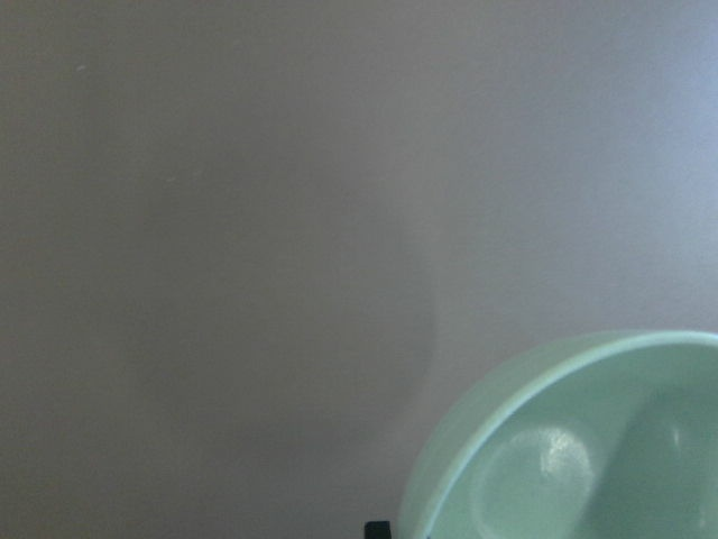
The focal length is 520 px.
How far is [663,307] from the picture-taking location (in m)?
0.29

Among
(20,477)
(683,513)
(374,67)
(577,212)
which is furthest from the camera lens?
(577,212)

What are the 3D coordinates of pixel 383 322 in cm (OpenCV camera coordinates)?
(1.1, 2.3, 24.2)

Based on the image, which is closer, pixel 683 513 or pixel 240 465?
pixel 683 513

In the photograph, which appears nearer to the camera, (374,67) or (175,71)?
(175,71)

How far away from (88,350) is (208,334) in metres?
0.05

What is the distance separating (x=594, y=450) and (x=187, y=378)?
6.31 inches

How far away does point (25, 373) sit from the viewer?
0.20 meters

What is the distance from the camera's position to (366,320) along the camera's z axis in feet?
0.79

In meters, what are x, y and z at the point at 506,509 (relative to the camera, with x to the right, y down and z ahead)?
(0.053, 0.085, 0.187)

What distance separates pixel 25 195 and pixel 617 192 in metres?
0.28

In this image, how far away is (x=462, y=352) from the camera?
0.26 metres

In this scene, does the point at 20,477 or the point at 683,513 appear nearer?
the point at 683,513

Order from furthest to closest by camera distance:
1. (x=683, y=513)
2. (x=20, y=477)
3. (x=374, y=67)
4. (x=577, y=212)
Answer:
(x=577, y=212) → (x=374, y=67) → (x=20, y=477) → (x=683, y=513)

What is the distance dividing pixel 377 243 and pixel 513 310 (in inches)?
3.13

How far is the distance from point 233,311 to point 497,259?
129 millimetres

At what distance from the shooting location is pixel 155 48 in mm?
209

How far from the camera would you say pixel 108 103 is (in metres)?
0.20

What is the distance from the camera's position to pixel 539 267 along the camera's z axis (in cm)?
26.6

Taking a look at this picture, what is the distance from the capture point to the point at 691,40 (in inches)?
11.38

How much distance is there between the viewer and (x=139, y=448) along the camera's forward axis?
0.21 metres

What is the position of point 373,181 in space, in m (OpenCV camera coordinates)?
(0.006, -0.042, 0.238)

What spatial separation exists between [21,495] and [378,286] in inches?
6.53
